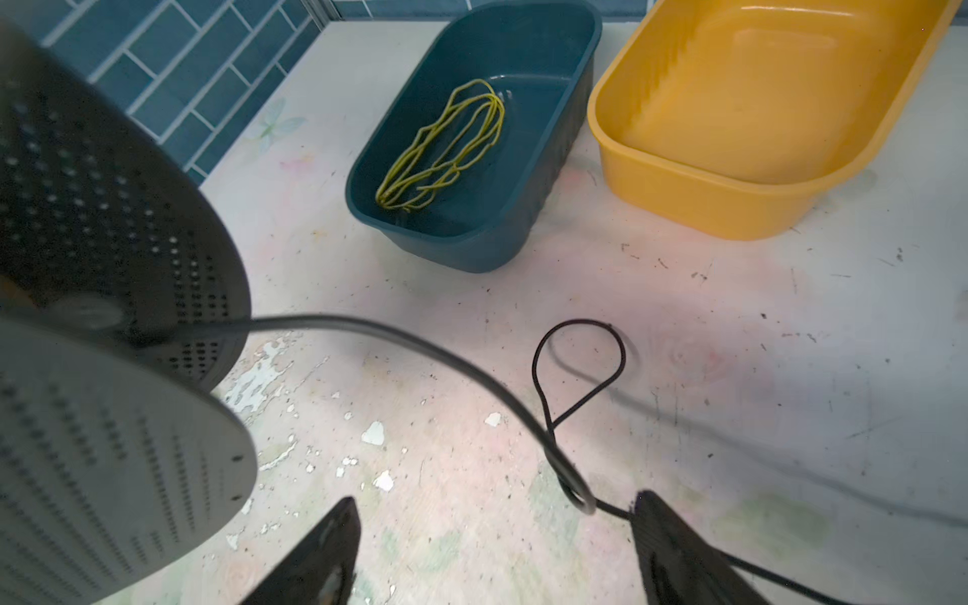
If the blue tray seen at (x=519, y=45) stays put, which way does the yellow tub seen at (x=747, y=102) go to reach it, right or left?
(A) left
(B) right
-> (A) left
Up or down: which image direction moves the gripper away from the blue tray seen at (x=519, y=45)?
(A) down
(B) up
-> (A) down
